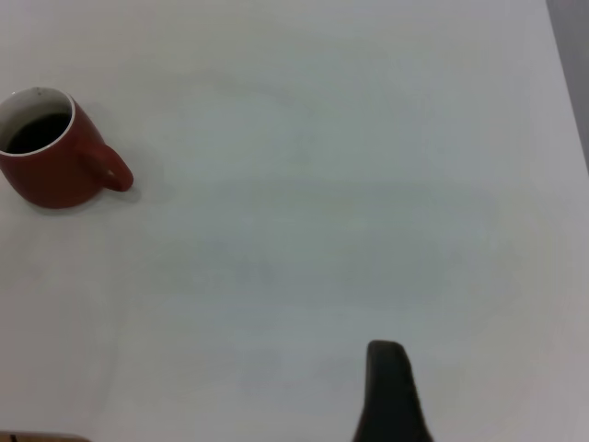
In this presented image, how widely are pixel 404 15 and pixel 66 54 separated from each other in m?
0.403

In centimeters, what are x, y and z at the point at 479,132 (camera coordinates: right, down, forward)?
(20.1, -9.9, 59.6)

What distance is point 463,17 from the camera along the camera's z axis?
2.245 ft

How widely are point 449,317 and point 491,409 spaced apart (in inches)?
3.19

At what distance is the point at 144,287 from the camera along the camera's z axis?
508 mm

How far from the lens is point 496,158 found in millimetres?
579

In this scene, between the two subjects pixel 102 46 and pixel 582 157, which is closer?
pixel 582 157

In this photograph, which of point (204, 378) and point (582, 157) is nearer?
point (204, 378)

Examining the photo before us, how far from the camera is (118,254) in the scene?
1.720 ft

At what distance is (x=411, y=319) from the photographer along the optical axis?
49.2cm

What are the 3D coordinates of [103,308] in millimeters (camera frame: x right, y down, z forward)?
(-164, 74, 498)

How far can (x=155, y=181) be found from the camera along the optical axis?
56.5 cm

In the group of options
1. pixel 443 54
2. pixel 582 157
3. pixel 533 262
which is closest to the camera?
pixel 533 262

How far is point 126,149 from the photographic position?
585 millimetres

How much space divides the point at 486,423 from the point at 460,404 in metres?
0.023

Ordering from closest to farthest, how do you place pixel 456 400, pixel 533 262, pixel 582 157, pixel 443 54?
pixel 456 400
pixel 533 262
pixel 582 157
pixel 443 54

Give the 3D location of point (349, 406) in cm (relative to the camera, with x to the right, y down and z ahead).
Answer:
(4.8, 14.7, 45.6)

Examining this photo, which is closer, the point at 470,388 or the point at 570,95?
the point at 470,388

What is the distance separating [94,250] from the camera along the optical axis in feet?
1.727

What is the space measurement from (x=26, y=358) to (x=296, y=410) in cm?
23.2

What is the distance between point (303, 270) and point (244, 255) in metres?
0.057

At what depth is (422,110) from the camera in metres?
0.612

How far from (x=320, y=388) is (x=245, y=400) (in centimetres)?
6.3
